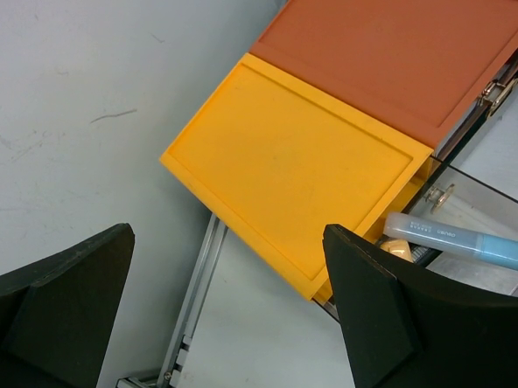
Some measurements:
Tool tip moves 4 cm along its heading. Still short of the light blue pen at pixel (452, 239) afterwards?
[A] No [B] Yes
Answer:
[B]
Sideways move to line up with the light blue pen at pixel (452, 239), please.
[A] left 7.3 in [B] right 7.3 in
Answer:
[B]
